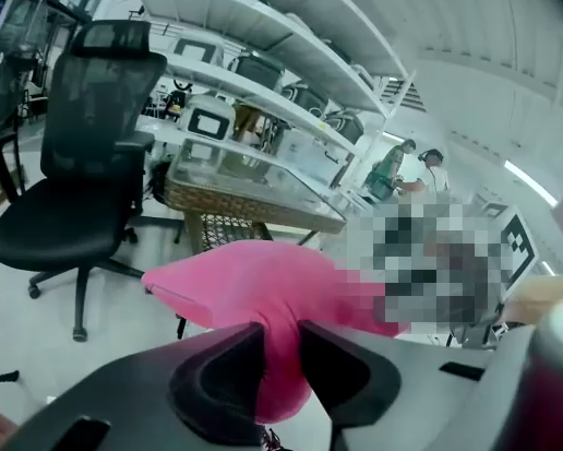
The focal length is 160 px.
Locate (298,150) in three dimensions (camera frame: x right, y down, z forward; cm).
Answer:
(14.7, -66.5, 138.8)

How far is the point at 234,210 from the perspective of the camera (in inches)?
15.08

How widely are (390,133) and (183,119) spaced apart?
5289 millimetres

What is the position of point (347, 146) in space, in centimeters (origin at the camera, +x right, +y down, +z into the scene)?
(49.6, -60.3, 114.8)

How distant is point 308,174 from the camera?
1396mm

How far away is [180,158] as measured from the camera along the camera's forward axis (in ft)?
1.40

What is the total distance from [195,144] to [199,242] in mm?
503

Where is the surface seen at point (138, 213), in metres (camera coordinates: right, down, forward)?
(-0.544, -0.057, 0.509)

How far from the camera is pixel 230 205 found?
0.37 m

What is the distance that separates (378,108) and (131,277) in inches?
77.12

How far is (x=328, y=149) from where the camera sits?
1238 millimetres

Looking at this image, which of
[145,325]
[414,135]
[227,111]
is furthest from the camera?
[414,135]

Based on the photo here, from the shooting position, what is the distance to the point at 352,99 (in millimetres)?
1208

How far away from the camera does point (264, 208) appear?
0.42m

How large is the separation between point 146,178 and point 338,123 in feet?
4.52

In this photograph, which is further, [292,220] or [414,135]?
[414,135]

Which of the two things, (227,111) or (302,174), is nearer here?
(227,111)

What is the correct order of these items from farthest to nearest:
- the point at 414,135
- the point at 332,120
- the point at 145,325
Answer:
the point at 414,135 > the point at 332,120 > the point at 145,325

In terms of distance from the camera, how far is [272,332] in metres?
0.09

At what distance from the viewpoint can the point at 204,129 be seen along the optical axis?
843 mm

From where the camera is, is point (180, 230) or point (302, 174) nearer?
point (180, 230)

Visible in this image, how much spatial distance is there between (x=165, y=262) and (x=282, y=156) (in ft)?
4.31

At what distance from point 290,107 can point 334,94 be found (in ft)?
2.75
